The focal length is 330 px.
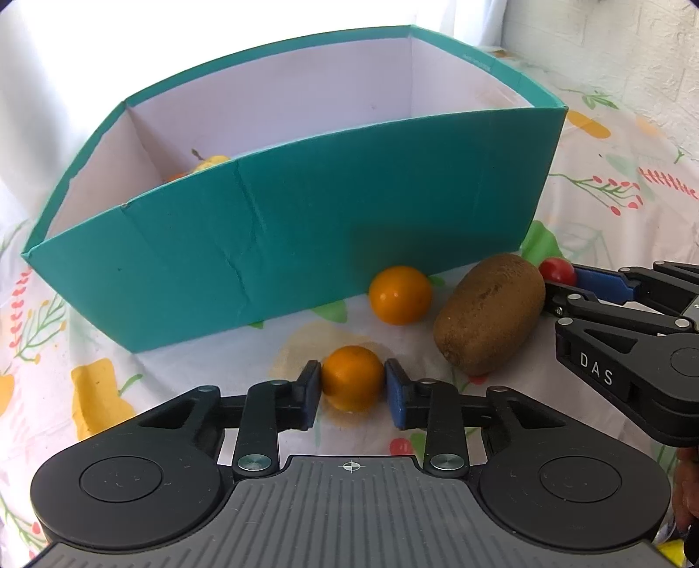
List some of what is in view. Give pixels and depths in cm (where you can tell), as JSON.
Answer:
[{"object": "round orange fruit", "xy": [400, 295], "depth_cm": 16.6}, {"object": "yellow fruit", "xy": [212, 161]}, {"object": "smaller orange fruit", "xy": [353, 378], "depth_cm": 13.1}, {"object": "teal cardboard box", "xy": [305, 227], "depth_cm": 14.0}, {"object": "brown kiwi", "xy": [491, 313], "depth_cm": 14.7}]

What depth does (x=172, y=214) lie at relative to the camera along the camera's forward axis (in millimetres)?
113

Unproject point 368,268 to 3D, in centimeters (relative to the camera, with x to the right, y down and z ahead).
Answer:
(1.0, -1.0, 17.8)

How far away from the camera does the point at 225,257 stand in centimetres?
14.1

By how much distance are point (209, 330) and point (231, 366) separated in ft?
0.091

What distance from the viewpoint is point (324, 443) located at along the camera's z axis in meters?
0.151

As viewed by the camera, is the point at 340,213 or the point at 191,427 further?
the point at 340,213

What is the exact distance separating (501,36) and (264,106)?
569 mm

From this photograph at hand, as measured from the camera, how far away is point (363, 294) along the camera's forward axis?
0.648 ft

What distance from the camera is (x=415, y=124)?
0.110 meters

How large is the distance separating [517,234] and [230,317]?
18.7 centimetres

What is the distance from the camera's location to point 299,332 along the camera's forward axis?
0.614ft

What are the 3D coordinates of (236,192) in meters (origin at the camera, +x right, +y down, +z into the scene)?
(-0.043, -0.036, 0.115)

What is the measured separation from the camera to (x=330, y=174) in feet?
0.396

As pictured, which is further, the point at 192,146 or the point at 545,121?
the point at 192,146

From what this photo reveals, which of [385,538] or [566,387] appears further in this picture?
[566,387]

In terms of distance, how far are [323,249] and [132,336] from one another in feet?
0.434

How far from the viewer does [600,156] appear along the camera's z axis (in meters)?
0.273
